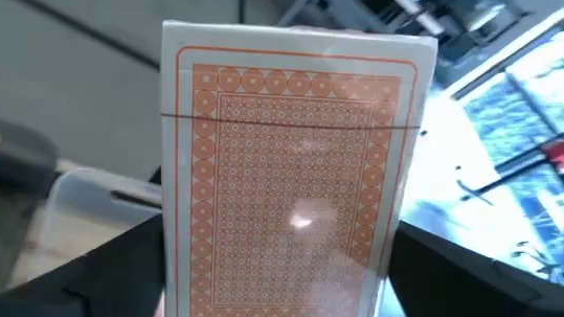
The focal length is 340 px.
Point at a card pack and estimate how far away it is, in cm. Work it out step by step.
Position in the image: (292, 190)
Opposite edges: (163, 181), (402, 195)
Size in the image = sqrt((402 - 163)^2 + (195 - 181)^2) = 239 px
Actual size ≈ 6.4 cm
Depth = focal length * actual size / size in the image = 340 * 6.4 / 239 = 9.1 cm
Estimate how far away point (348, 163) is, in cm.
8.9
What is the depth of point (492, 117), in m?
4.326
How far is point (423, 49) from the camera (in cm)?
8.1
